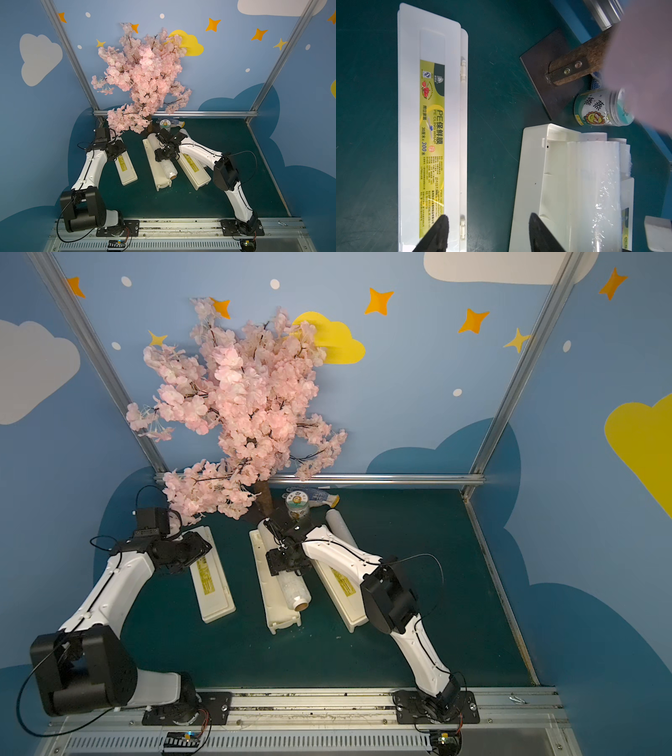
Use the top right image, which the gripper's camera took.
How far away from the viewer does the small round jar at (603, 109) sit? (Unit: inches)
~12.3in
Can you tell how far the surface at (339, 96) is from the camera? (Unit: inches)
~5.9in
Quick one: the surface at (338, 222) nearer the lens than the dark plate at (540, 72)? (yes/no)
yes
